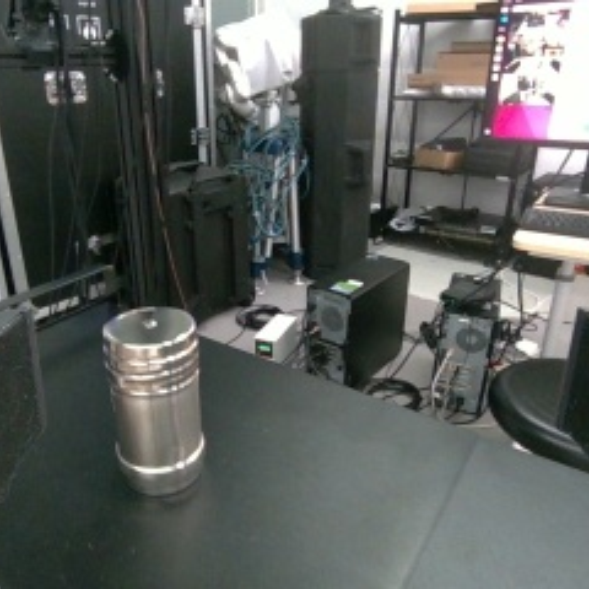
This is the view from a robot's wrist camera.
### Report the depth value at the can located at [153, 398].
227 mm

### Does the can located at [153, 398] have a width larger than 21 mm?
yep

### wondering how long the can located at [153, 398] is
87 mm

